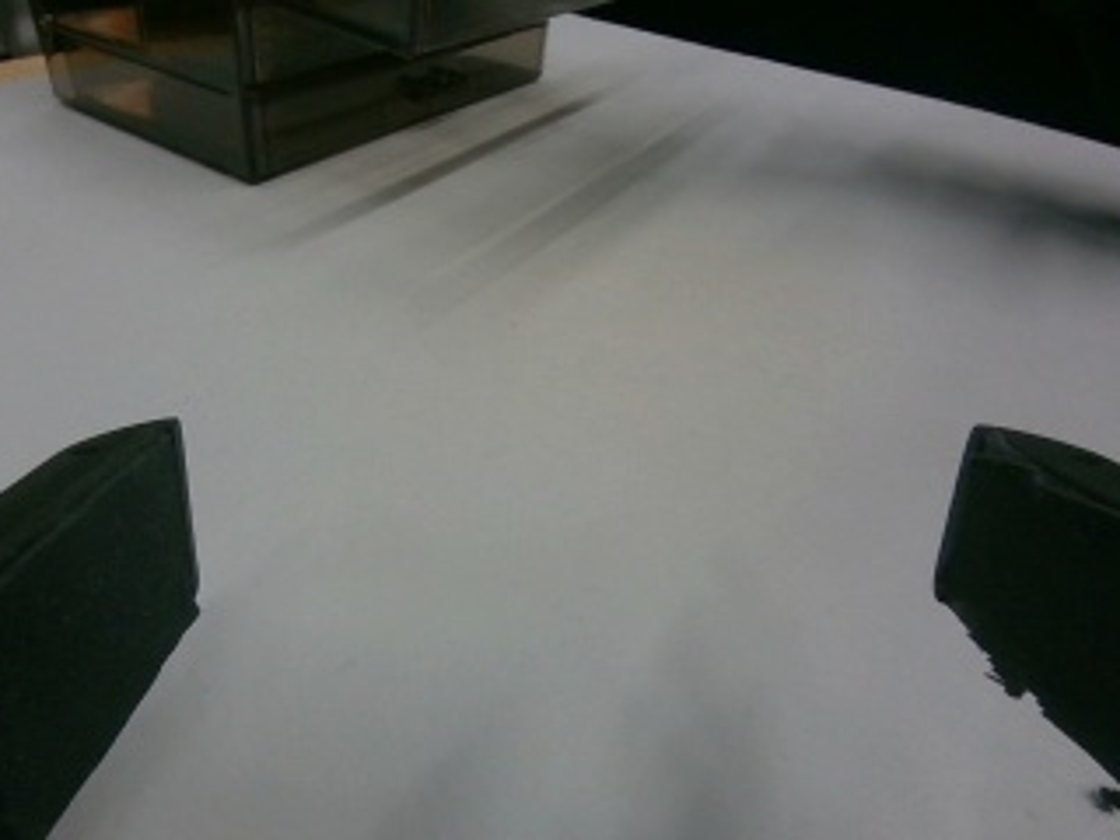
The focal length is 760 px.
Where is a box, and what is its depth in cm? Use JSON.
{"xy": [278, 82], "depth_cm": 29.7}
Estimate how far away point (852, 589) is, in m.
0.177
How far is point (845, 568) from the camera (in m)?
0.182
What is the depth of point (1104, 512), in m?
0.061
